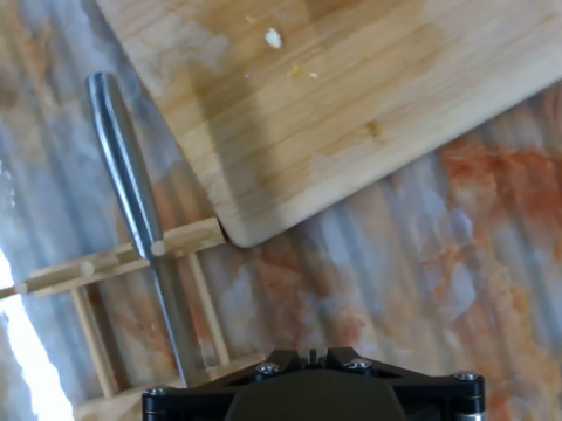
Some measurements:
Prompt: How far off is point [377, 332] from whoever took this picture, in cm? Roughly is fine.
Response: 40 centimeters

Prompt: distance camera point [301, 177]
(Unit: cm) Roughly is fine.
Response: 38 centimeters

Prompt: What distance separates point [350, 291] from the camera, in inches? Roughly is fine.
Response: 16 inches

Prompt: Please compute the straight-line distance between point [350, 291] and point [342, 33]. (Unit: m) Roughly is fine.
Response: 0.19 meters

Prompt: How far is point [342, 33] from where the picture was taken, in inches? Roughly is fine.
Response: 15 inches

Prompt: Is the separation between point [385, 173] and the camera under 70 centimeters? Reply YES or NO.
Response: YES

